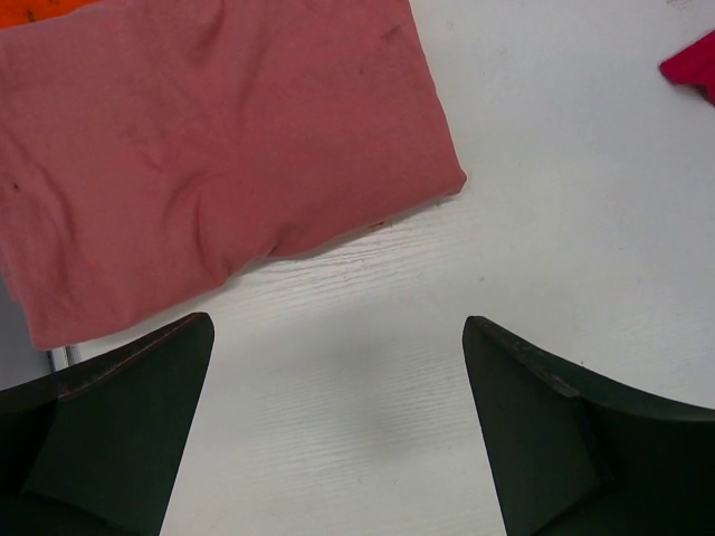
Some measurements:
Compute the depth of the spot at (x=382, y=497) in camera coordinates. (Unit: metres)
About 0.307 metres.

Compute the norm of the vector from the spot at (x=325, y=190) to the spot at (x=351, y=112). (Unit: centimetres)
About 5.1 centimetres.

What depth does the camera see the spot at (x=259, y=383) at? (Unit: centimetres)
About 31.0 centimetres.

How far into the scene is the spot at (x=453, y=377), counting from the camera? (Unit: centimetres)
About 30.9 centimetres.

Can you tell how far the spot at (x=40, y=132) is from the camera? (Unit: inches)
About 10.2 inches.

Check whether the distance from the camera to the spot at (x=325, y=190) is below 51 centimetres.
Yes.

